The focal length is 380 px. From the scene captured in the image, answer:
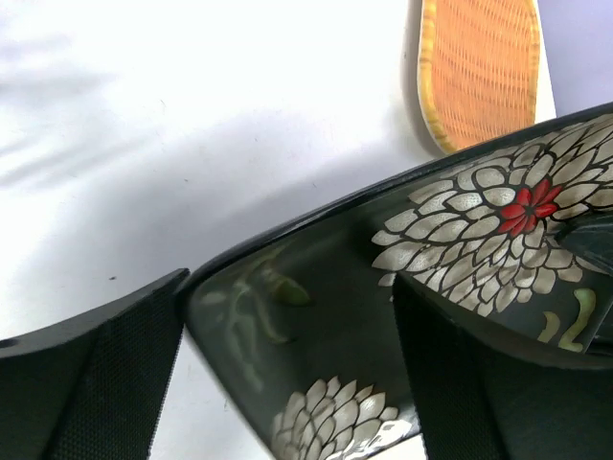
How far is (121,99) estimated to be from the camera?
0.596 ft

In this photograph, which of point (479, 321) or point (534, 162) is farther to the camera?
point (534, 162)

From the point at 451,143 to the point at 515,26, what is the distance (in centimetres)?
17.1

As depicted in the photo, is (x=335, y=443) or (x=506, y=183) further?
(x=335, y=443)

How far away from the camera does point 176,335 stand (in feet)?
0.445

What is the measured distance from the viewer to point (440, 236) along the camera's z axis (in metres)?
0.142

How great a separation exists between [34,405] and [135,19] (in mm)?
184

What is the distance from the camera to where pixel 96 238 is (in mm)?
178

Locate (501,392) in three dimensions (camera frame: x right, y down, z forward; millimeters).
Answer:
(36, 29, 67)

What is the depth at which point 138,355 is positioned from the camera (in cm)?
10.4

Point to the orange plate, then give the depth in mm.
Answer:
(480, 67), 343 mm

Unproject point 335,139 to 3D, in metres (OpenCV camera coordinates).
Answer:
(0.022, -0.065, 0.263)

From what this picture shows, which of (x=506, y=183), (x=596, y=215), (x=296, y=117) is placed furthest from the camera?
(x=296, y=117)

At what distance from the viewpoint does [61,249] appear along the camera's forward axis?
0.170 meters

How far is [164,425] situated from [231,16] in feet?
0.760

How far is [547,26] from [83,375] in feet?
2.065

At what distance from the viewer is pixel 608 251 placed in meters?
0.159

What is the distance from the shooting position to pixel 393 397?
0.603ft
